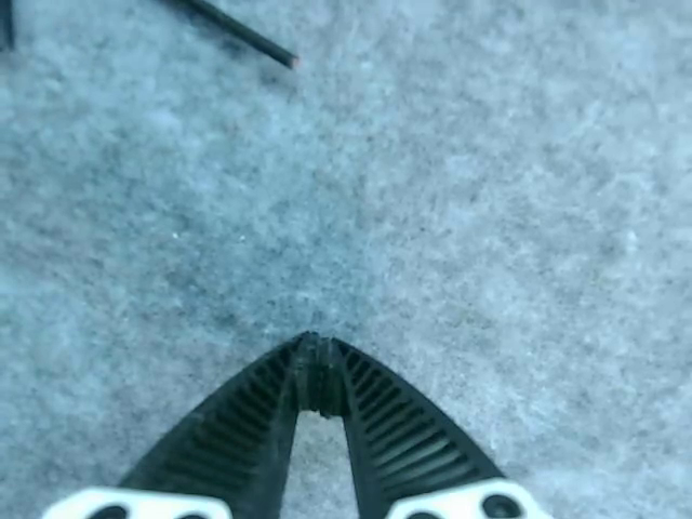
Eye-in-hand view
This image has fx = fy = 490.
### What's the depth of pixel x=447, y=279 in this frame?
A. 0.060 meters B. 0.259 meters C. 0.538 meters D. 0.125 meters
D

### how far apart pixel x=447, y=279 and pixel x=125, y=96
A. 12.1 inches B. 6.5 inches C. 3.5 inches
C

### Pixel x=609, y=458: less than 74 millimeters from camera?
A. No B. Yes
A

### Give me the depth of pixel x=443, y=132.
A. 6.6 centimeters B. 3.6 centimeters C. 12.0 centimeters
C

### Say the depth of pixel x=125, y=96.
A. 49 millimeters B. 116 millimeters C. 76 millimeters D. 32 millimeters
B

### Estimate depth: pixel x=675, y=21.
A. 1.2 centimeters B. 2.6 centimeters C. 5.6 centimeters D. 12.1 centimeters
D

